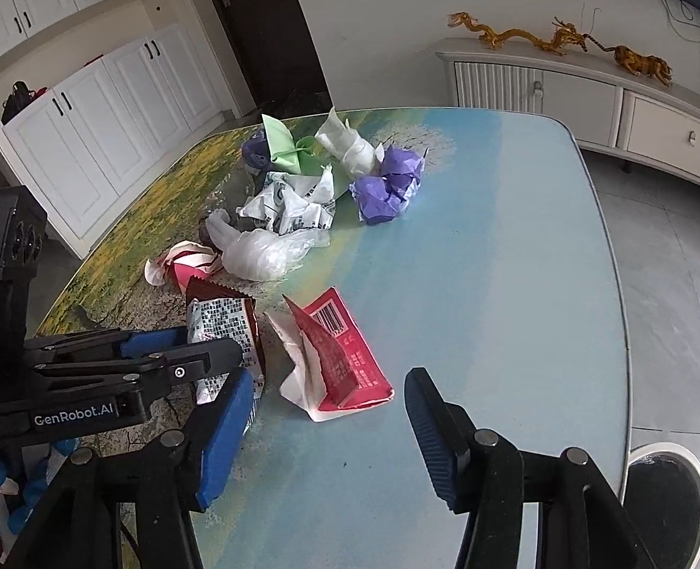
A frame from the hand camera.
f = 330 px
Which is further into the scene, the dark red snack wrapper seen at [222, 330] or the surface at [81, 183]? The surface at [81, 183]
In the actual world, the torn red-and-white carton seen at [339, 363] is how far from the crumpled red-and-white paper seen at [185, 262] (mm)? 153 mm
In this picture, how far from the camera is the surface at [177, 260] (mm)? 221 mm
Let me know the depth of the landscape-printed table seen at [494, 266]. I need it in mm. 194 mm
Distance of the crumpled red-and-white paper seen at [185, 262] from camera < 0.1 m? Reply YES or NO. NO
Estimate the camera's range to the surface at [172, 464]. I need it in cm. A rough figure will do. 6 cm
